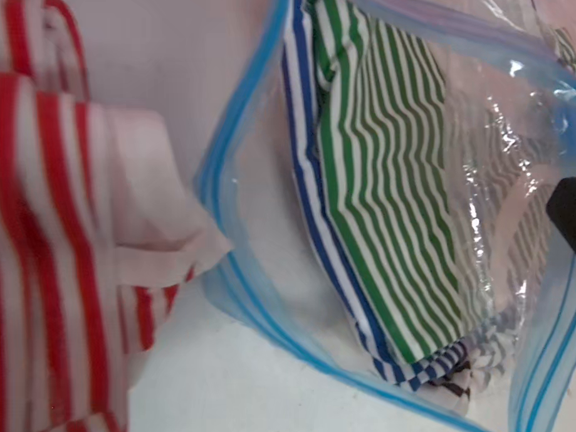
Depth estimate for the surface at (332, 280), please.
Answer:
19.5 centimeters
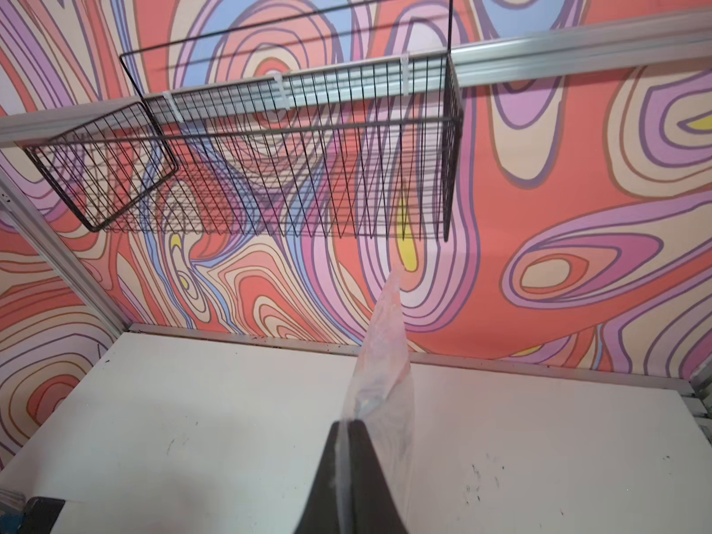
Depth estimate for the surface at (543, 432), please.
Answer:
47.0 centimeters
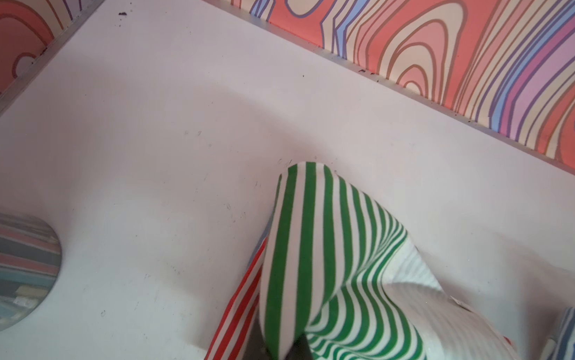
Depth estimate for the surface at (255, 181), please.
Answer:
25.5 centimeters
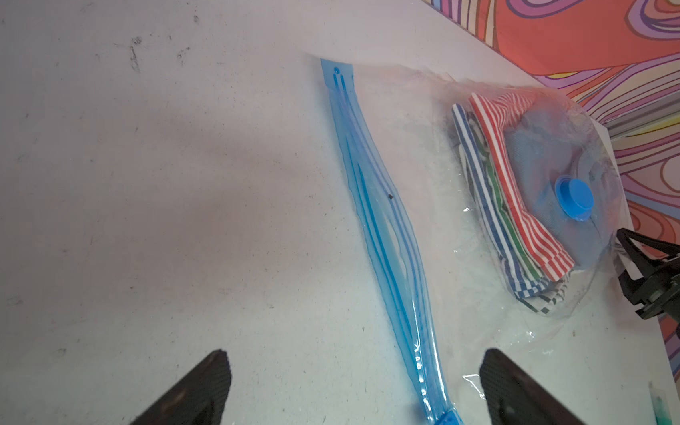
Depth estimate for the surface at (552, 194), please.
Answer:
31.1 centimeters
